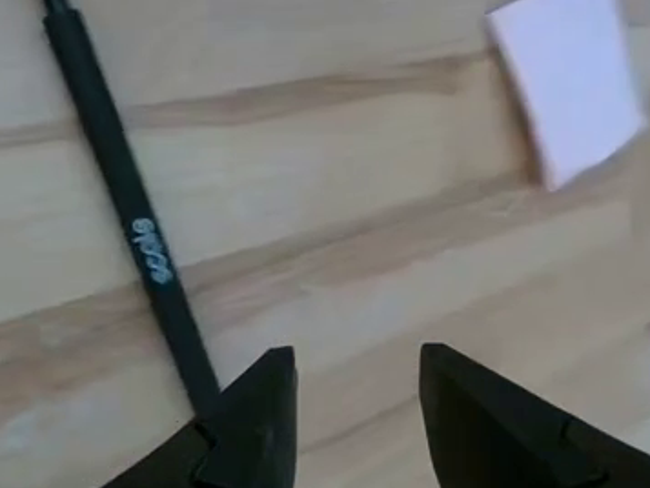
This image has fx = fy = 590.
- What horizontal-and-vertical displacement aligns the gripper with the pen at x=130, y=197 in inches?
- About 2.2 in left and 0.7 in up.
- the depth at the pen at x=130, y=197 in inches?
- 6.4 in.
